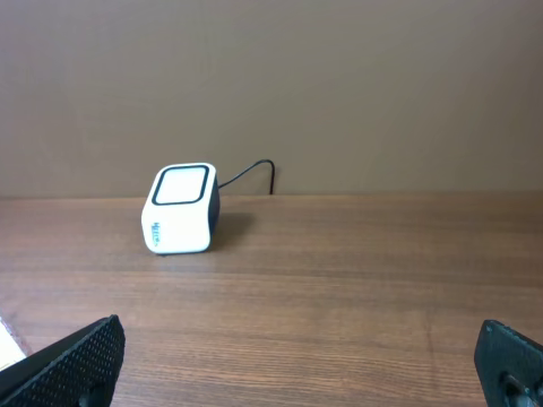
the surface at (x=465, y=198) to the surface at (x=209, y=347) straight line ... 44.4 cm
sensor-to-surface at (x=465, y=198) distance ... 55.6 cm
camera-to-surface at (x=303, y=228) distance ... 52.6 cm
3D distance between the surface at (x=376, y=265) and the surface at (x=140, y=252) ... 31.6 cm
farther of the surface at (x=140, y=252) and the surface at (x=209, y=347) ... the surface at (x=140, y=252)
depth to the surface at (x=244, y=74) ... 56.5 cm
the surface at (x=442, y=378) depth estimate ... 28.1 cm
